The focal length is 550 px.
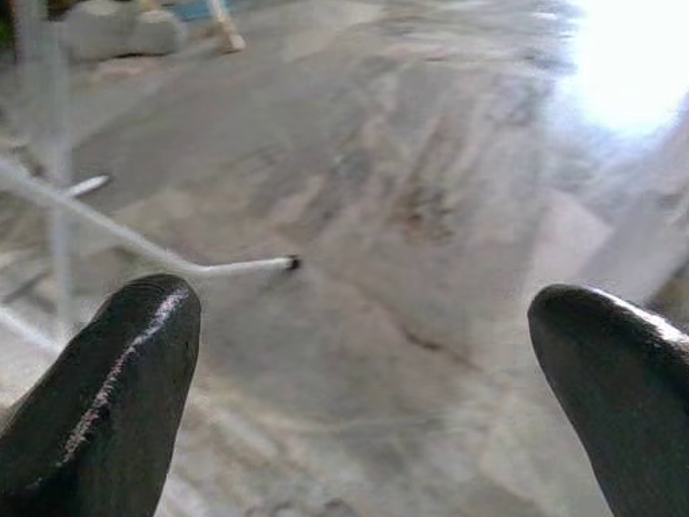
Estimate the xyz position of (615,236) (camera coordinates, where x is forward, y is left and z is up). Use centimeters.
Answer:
(89.5, -43.8, 3.6)

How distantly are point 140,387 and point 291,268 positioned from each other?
40.28 inches

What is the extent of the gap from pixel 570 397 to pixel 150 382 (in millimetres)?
67

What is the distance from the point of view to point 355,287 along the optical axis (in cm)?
105.1

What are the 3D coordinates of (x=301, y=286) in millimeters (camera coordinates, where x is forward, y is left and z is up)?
(1062, 82, -54)

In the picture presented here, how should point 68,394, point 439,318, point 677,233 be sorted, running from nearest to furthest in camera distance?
point 68,394
point 677,233
point 439,318

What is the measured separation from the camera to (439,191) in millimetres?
1221

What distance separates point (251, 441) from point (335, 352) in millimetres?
205

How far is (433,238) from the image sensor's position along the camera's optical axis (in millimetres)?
1125

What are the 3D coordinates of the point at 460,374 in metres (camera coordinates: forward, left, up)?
(0.920, -0.195, -0.193)

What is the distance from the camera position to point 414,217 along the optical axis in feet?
3.844

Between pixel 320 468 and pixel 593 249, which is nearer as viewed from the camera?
pixel 320 468

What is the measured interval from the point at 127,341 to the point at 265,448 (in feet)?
2.760

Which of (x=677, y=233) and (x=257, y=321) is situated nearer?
(x=677, y=233)

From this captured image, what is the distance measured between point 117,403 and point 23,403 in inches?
0.41

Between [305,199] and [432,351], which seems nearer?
[432,351]

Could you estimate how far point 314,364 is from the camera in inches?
37.27

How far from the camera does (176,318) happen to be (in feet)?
0.294

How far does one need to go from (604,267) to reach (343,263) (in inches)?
18.43

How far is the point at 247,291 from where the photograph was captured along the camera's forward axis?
1.059m

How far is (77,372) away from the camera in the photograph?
2.61 inches

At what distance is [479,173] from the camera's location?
125.4 centimetres

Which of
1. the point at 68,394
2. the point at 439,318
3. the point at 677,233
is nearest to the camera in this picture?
the point at 68,394
